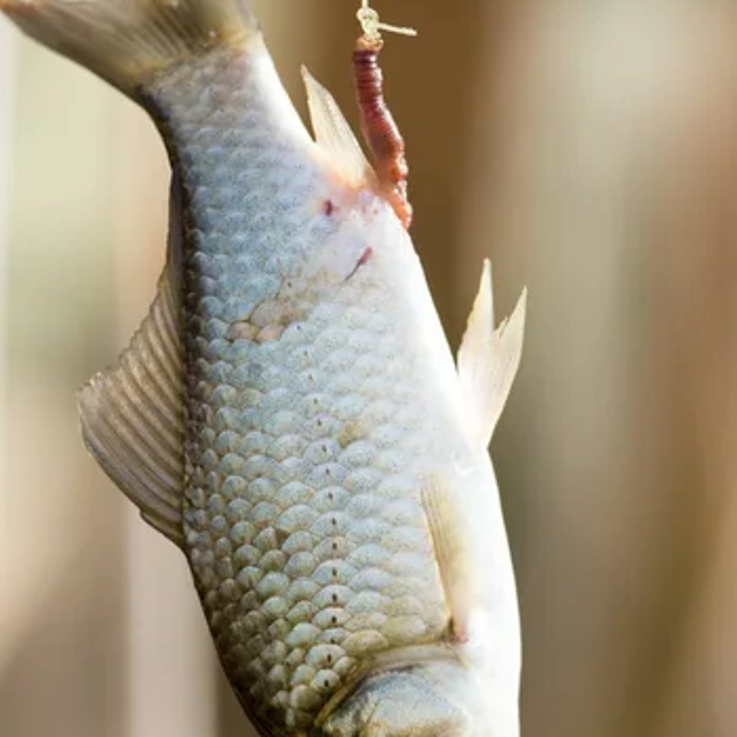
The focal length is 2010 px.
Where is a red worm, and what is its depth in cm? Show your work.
Pixel: (382, 129)
Endpoints: (359, 38), (405, 228)
Size in pixels = √((405 − 359)² + (228 − 38)²) = 195 px
Real size ≈ 2.2 cm
Distance = focal length × real size ÷ size in pixels = 2010 × 2.2 ÷ 195 = 22.7 cm
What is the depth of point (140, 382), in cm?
23.8
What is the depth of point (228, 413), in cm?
22.9
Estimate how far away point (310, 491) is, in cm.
22.7
